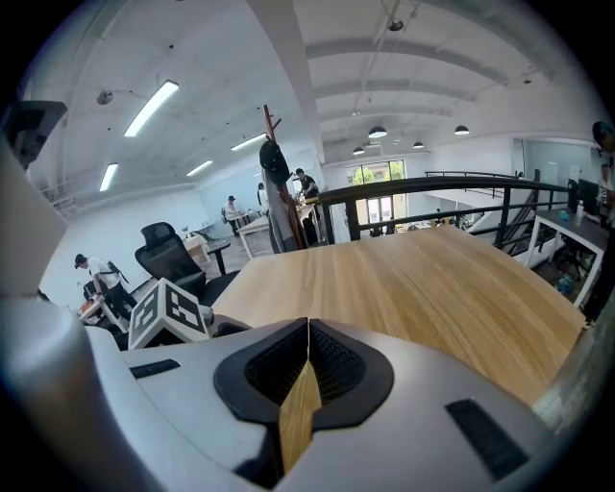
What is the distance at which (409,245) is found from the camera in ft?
1.811

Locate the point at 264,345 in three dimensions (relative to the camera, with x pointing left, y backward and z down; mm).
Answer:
(22, -63, 50)

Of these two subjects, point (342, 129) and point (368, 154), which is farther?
point (368, 154)

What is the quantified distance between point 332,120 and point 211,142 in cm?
401.9

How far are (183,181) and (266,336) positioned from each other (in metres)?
6.794

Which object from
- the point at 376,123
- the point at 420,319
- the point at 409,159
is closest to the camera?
the point at 420,319

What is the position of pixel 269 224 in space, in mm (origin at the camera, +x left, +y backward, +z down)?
(290, -1063, -171)

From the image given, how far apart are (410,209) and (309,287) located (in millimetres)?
6954

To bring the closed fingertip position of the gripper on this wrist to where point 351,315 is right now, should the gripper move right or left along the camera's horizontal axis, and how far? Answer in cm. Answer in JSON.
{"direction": "right", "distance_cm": 11.3}

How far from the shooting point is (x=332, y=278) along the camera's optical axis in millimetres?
488

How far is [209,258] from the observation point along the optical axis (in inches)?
139.65

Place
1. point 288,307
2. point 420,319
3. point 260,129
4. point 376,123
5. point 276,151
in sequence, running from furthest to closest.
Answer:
point 376,123 → point 260,129 → point 276,151 → point 288,307 → point 420,319

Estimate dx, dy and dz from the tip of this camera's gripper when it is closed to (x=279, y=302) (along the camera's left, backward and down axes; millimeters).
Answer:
(83, -322, 119)

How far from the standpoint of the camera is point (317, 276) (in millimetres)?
516

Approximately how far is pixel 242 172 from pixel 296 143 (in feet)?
6.969

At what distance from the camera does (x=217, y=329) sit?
181 mm

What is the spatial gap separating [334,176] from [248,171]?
12.221 feet

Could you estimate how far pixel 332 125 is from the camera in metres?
4.214

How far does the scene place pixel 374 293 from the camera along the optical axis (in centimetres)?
37.4

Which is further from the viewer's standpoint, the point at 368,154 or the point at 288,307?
the point at 368,154

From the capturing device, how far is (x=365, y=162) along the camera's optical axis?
565.3 centimetres

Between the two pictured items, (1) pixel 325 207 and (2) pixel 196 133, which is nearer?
(1) pixel 325 207

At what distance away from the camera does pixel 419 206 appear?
5426 millimetres

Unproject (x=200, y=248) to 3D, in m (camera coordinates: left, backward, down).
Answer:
(2.602, -3.023, 0.033)

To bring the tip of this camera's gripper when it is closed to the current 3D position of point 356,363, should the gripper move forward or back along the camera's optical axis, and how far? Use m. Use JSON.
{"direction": "back", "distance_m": 0.052}

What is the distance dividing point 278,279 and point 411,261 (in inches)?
19.91

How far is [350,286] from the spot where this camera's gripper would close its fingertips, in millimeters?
354
